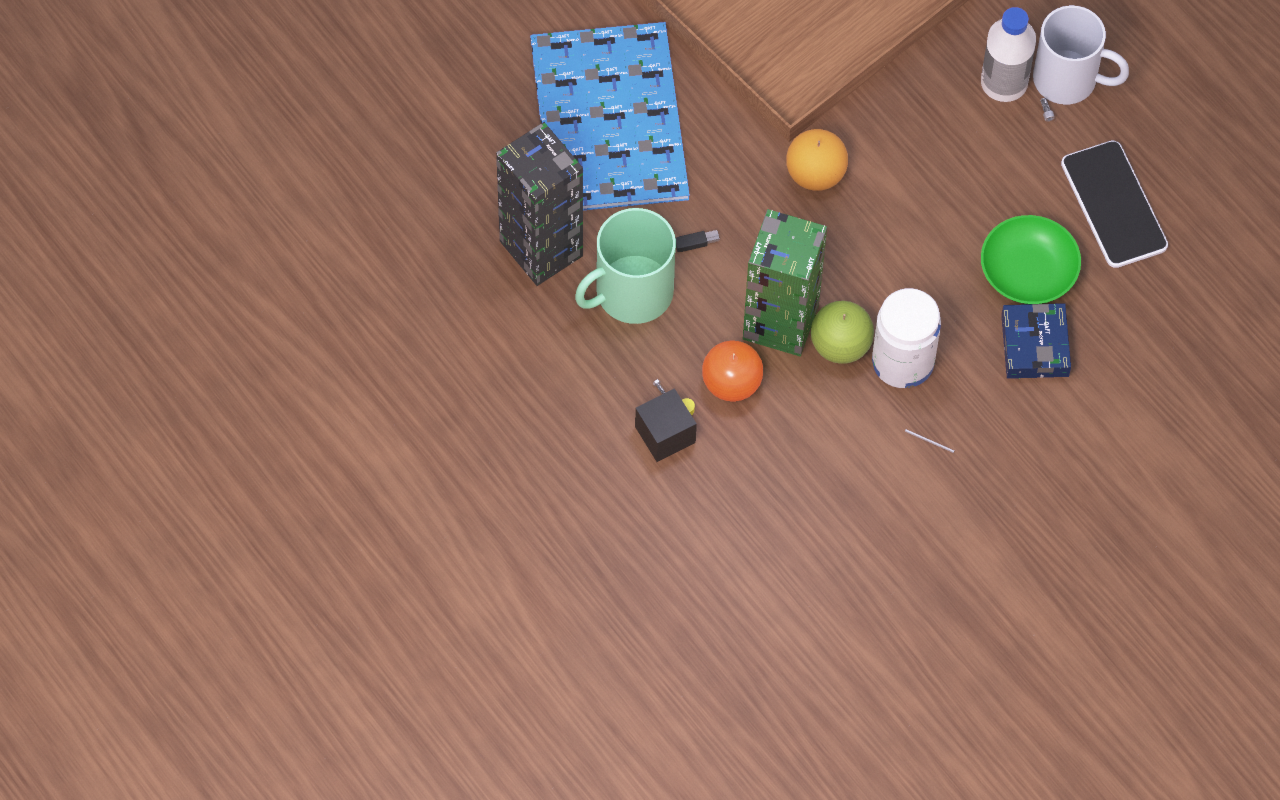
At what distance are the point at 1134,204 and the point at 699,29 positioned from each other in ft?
1.840

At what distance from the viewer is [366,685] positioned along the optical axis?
4.697m

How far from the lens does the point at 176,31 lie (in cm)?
506.1

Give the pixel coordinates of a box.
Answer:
(1036, 341)

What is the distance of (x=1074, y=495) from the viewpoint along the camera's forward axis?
4808mm

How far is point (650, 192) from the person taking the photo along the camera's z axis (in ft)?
16.270

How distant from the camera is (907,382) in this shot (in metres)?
4.845

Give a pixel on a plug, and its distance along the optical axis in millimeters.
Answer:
(696, 240), 4932 millimeters

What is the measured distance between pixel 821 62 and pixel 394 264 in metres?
0.571

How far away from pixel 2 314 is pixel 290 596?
1.618 feet

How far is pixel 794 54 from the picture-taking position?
16.579ft

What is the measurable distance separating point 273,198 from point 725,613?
742 mm

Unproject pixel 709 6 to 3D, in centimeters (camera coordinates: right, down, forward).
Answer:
(8.3, -47.2, 508.1)

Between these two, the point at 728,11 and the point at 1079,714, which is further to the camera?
the point at 728,11

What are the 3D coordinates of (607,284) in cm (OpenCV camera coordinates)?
(-3.7, -13.2, 483.8)

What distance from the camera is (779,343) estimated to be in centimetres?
486.7

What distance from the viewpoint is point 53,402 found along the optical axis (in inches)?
190.74
